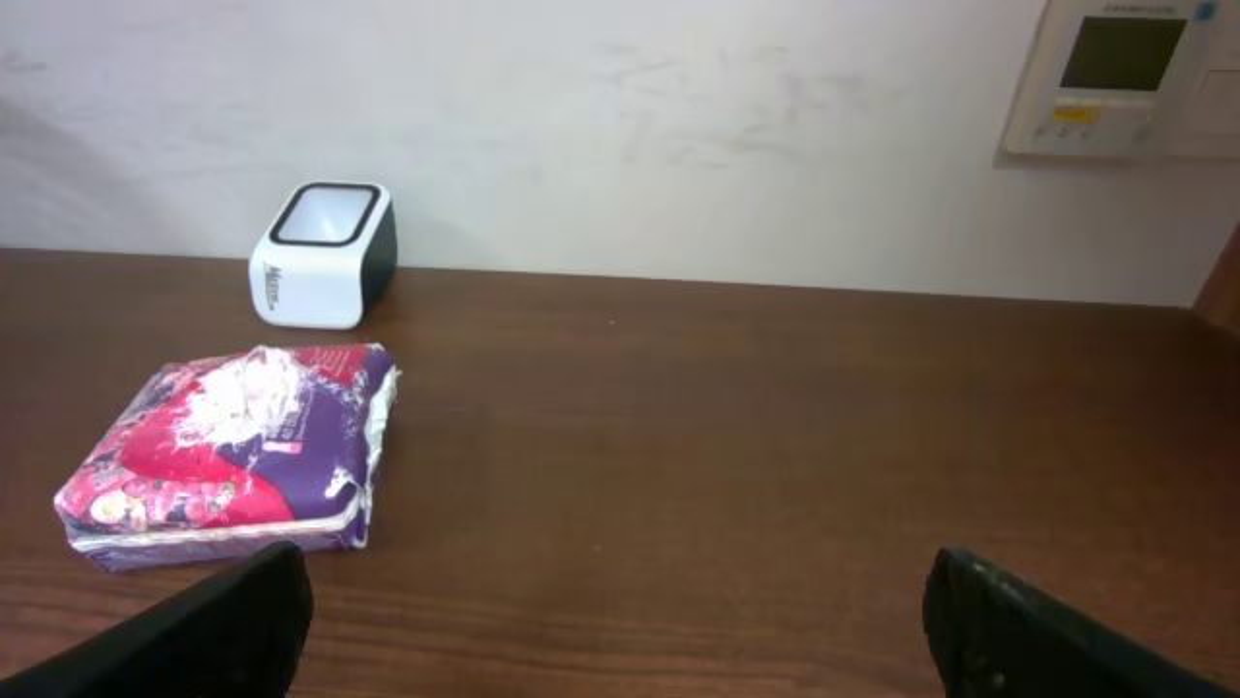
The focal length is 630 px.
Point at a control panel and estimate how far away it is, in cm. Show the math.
Pixel: (1128, 72)
Endpoints: (1023, 78), (1194, 78)
Span in the image = 1194 - 1023 = 171 px
True span ≈ 14.1 cm
Depth = focal length × true span / span in the image = 630 × 14.1 / 171 = 51.9 cm
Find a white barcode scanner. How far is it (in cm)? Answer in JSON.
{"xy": [326, 253], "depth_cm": 49.5}
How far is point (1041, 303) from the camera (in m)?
0.631
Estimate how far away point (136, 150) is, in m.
0.592
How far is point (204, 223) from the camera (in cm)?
62.6
